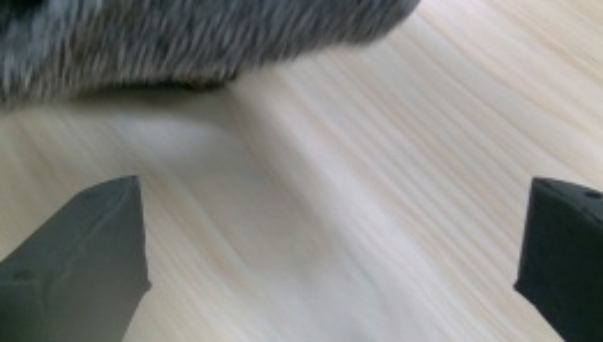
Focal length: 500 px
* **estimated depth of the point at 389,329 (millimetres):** 166
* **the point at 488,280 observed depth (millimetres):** 177
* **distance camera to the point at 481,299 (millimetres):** 173
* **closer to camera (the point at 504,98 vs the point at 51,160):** point at 51,160
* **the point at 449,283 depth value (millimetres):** 175
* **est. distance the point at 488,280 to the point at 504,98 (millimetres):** 83
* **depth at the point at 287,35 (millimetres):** 107
